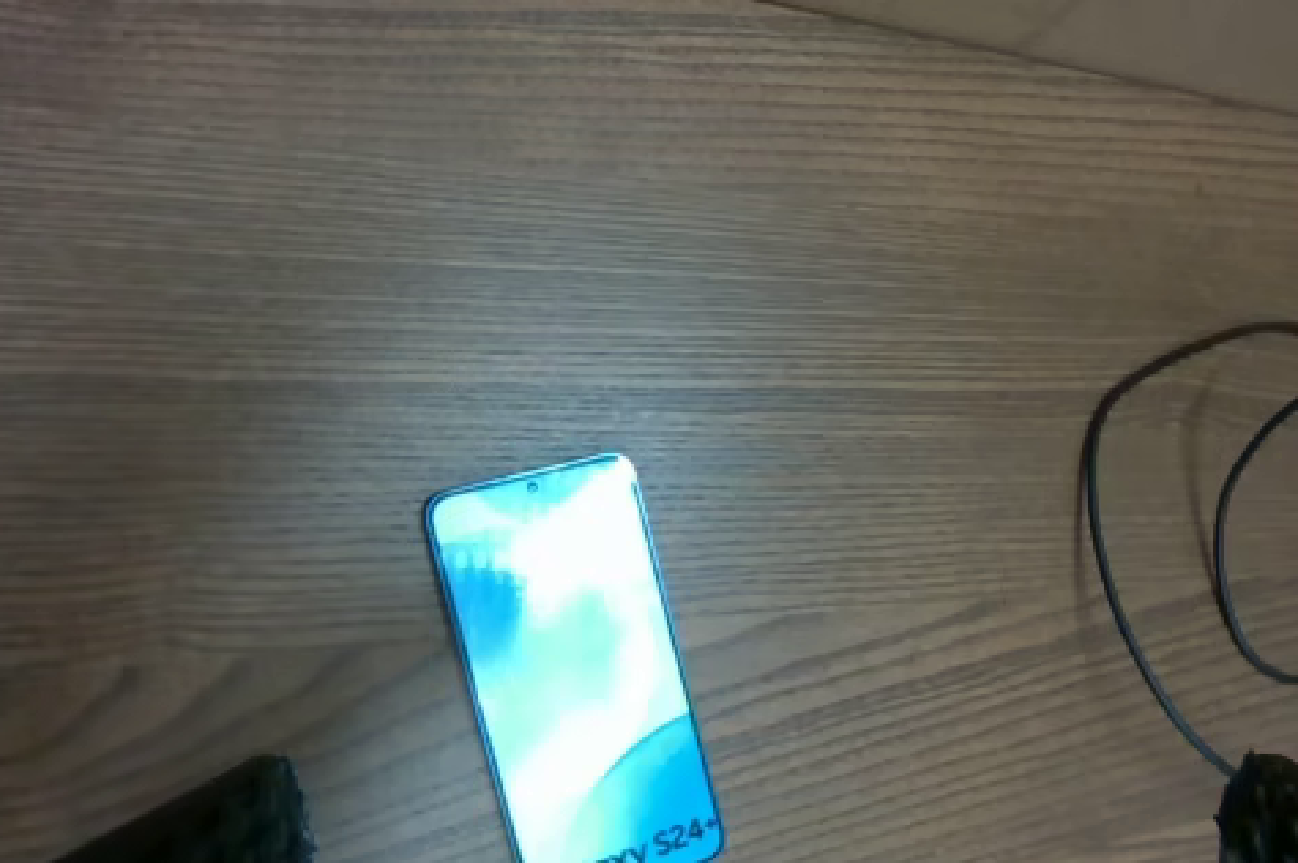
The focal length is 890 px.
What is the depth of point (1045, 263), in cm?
41.8
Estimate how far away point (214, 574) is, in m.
0.28
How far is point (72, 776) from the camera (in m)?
0.27
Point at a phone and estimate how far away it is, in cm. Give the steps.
Position in the image: (550, 574)
Edge pixels: (477, 714), (678, 662)
Size in pixels = √((678 - 477)² + (714 - 662)²) = 208 px
Actual size ≈ 7.3 cm
Distance = focal length × actual size / size in pixels = 890 × 7.3 / 208 = 31.2 cm
